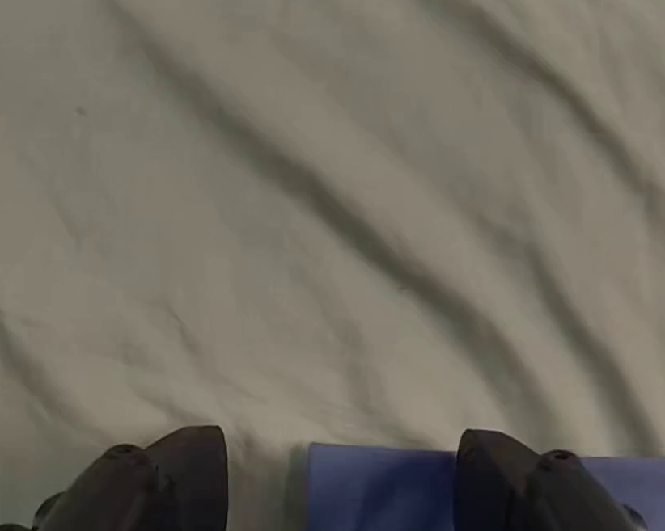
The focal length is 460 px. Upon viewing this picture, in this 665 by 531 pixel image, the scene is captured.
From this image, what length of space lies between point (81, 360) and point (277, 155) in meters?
0.088

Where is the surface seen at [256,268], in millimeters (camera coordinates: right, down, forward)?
(-22, 1, 132)

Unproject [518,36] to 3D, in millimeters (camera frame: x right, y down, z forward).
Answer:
(80, -98, 171)

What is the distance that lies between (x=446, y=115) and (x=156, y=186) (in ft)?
0.334

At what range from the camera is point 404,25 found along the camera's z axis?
0.167 m

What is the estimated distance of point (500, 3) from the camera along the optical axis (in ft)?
0.581

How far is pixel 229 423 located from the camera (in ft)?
0.387

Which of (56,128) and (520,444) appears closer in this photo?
(520,444)

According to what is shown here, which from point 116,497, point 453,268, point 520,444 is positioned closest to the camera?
point 116,497

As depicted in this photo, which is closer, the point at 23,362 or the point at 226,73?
the point at 23,362

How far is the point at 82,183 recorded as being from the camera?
0.448 ft

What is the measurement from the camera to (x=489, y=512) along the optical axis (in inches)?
3.55

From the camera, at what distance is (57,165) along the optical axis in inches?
5.43

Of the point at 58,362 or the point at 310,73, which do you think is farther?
the point at 310,73

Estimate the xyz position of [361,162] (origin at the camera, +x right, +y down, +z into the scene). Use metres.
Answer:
(0.009, -0.033, 0.145)

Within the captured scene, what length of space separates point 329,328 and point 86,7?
173 millimetres

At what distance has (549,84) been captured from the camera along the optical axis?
0.163m

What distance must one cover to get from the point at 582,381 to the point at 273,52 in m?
0.156

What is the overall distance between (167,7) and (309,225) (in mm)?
116

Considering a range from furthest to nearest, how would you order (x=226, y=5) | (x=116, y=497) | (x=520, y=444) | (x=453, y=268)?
(x=226, y=5), (x=453, y=268), (x=520, y=444), (x=116, y=497)

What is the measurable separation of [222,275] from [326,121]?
2.44 inches

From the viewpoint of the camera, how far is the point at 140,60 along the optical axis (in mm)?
153

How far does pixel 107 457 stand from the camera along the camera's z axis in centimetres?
8.7
